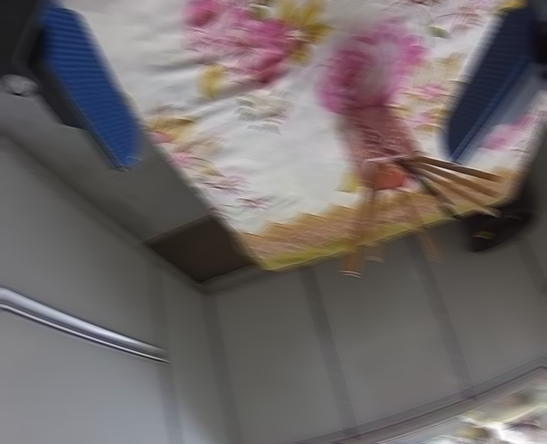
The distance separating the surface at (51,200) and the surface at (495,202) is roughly 40.3 inches.
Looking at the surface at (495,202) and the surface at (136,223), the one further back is the surface at (136,223).
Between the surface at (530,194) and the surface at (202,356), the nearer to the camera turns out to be the surface at (530,194).
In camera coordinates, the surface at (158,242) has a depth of 48.6 inches.
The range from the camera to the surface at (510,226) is 44.0 inches.
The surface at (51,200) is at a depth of 30.0 inches.
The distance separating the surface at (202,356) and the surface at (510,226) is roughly 45.2 inches.
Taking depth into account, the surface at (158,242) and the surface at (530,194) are 48.8 inches apart.
